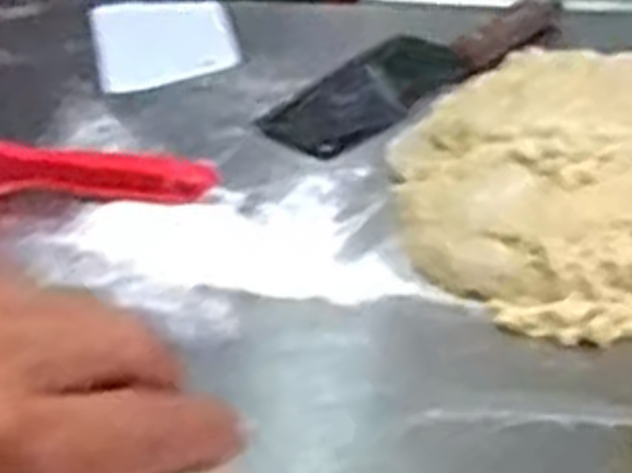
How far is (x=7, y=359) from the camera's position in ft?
1.033

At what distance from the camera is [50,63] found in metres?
1.084

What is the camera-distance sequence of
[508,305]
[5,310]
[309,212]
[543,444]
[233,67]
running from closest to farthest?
[5,310], [543,444], [508,305], [309,212], [233,67]

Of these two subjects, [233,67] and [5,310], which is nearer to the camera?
[5,310]

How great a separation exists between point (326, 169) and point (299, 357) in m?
0.206

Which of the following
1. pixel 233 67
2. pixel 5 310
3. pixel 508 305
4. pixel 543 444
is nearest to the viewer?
pixel 5 310

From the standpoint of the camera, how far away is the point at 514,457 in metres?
0.699

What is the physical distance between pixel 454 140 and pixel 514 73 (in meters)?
0.097

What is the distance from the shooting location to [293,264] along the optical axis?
0.859 m

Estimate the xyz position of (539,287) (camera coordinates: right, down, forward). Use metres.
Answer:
(0.130, 0.029, 0.785)

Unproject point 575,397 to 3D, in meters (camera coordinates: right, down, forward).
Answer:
(0.141, 0.087, 0.730)

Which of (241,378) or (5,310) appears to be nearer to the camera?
(5,310)

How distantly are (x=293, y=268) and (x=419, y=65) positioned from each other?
259mm

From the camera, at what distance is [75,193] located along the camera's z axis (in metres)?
0.909

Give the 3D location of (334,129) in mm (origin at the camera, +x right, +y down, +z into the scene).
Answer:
(14, -77, 993)

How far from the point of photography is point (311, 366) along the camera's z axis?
773 millimetres

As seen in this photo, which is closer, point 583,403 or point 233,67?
point 583,403

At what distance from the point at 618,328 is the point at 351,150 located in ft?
0.892

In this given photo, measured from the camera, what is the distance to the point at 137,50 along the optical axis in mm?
1101

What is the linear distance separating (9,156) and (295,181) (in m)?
0.191

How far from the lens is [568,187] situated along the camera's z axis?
31.98 inches

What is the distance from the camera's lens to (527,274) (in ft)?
2.593

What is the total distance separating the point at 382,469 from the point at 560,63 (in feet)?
1.239
